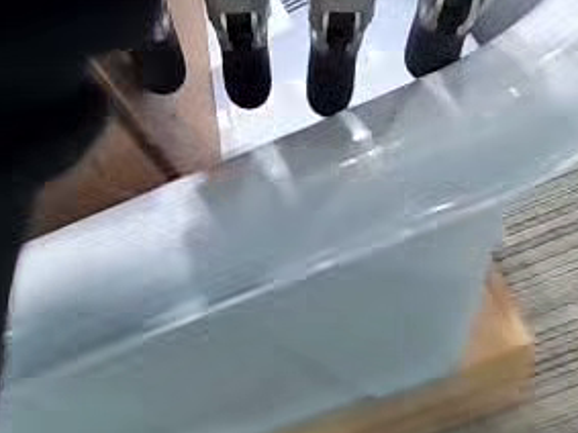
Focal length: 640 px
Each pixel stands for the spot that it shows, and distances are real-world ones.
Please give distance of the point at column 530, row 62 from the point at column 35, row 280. 11.5 cm
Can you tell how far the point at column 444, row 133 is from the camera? 13.9 cm
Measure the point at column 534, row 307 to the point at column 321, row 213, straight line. 55.6 cm
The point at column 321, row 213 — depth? 13.8 cm
